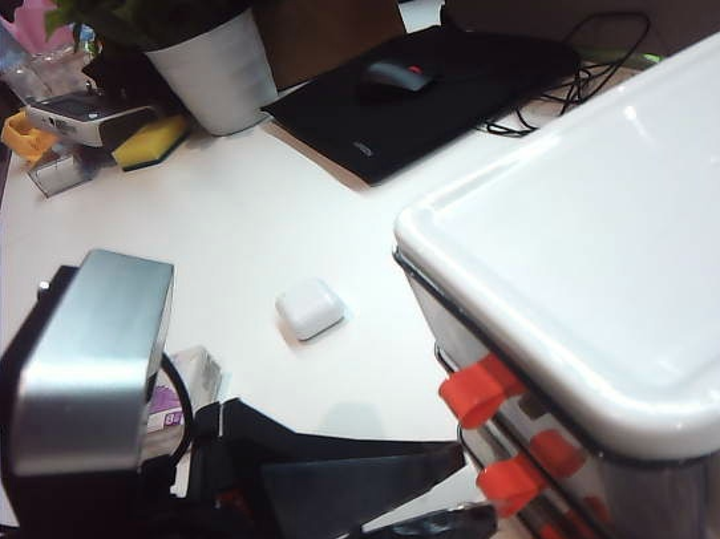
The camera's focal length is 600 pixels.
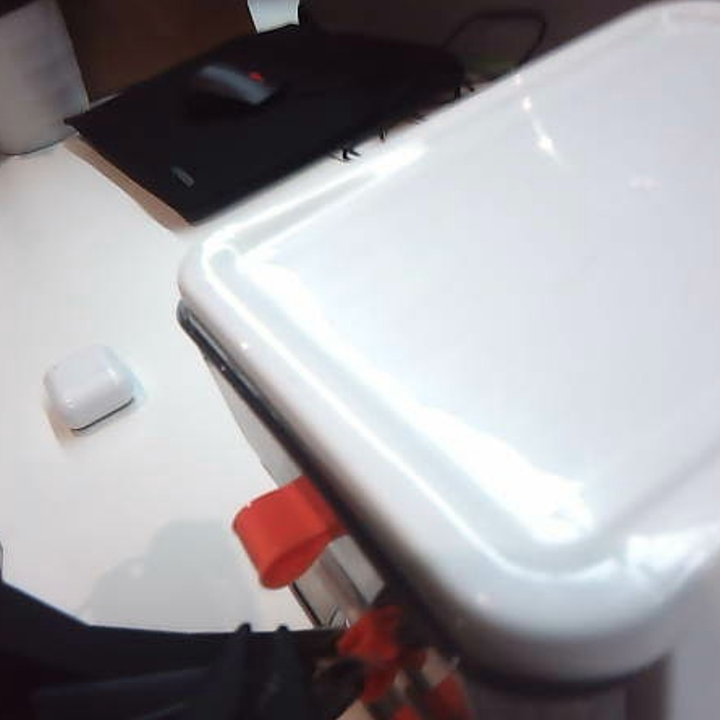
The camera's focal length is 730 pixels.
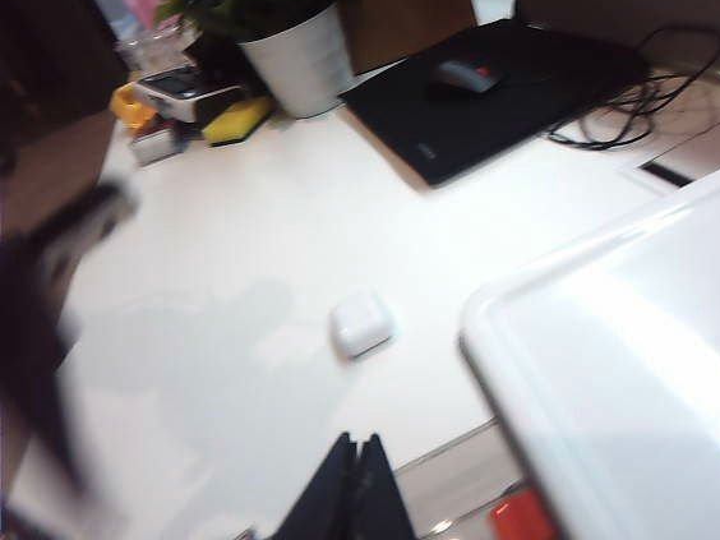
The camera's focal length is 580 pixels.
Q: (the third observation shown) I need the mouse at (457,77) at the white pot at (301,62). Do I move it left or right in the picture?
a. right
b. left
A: b. left
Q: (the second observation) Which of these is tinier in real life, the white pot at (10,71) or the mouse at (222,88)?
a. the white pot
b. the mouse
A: b. the mouse
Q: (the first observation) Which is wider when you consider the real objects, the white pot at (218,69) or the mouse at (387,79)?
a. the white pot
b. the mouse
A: a. the white pot
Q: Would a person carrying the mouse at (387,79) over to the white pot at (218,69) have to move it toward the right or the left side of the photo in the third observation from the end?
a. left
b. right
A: a. left
